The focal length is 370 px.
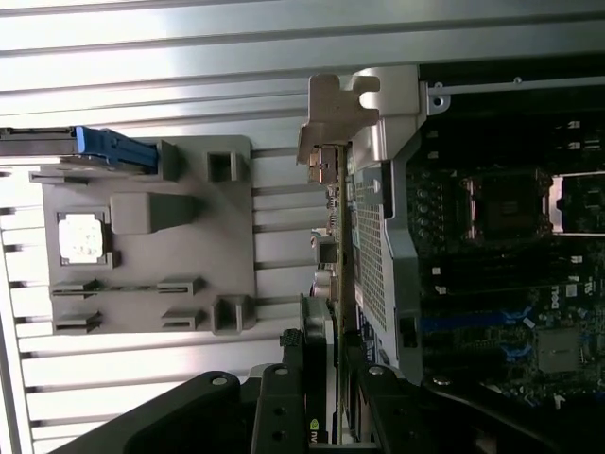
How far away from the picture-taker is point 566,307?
398mm

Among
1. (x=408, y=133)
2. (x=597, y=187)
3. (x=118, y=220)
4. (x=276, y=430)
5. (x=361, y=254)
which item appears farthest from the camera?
(x=597, y=187)

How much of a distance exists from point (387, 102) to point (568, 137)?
0.857ft

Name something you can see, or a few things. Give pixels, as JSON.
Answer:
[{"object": "gpu", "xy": [329, 251]}, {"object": "silvery bracket", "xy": [335, 109]}]

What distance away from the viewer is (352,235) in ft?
1.265

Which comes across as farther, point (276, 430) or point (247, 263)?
point (247, 263)

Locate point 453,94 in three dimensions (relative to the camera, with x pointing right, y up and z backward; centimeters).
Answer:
(9.4, 8.5, -22.9)

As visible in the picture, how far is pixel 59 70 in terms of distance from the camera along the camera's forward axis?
385mm

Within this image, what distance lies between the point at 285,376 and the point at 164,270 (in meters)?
0.325

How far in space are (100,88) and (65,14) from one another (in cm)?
8.1

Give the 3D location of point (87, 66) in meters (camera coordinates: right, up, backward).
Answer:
(-0.223, 0.172, -0.384)

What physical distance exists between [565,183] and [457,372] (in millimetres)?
230

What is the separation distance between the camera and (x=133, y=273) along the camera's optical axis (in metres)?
0.396

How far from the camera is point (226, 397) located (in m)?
0.096

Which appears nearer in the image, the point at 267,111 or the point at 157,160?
the point at 157,160

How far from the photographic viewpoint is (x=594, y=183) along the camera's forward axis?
38.5 centimetres

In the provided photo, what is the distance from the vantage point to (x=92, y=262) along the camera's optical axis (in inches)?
14.95

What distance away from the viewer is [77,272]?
39.0 cm
